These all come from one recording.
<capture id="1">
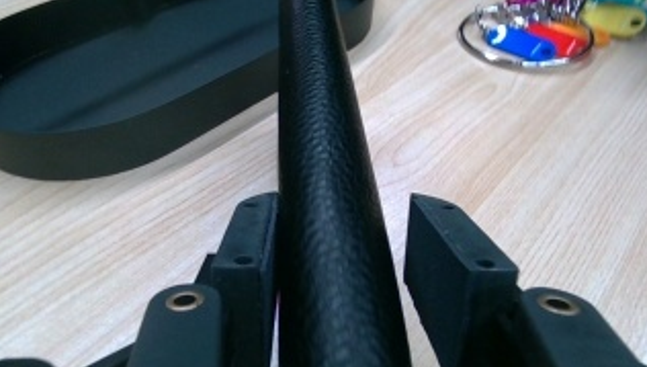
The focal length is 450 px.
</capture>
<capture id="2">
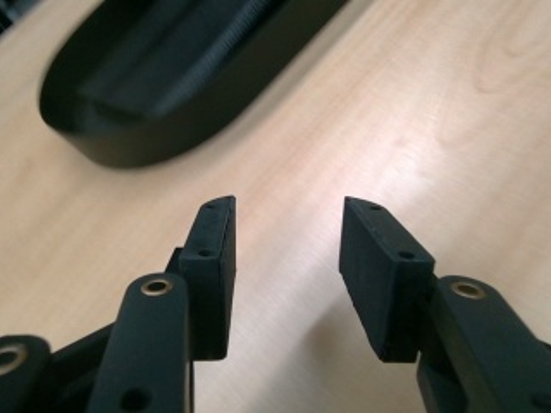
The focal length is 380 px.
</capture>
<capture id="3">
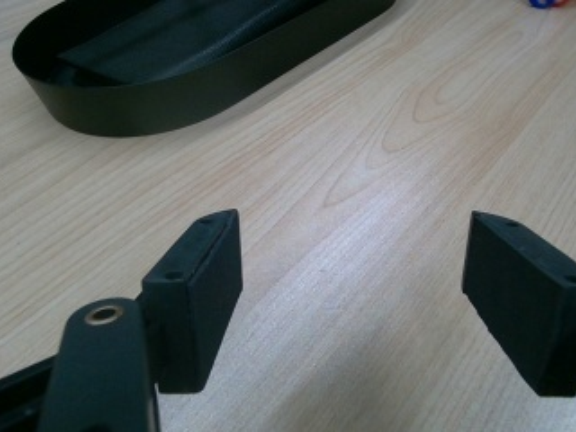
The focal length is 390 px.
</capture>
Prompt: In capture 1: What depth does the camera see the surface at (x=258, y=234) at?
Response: About 3.3 inches.

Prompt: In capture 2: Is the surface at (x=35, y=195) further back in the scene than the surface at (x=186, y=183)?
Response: Yes.

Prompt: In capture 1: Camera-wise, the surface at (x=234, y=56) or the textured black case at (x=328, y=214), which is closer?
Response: The textured black case at (x=328, y=214).

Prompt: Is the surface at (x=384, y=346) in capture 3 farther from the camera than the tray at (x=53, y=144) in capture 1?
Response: No.

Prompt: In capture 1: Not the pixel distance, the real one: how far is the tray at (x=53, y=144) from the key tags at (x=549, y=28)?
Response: About 12.7 inches.

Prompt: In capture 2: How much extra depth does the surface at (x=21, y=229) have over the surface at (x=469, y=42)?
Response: About 1.7 inches.

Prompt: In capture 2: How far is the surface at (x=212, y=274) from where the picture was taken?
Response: About 2.9 inches.

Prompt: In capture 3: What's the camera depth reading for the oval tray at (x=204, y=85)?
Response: About 8.4 inches.

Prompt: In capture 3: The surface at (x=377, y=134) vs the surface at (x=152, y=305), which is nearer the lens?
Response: The surface at (x=152, y=305).

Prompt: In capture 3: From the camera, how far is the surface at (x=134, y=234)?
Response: About 7.0 inches.

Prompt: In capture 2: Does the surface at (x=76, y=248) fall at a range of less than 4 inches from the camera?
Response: No.

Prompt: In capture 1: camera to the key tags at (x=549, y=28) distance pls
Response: About 12.8 inches.

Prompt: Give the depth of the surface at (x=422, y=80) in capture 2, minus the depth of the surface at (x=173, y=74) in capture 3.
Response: -2.2 inches.

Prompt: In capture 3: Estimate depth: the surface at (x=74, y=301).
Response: About 6.3 inches.

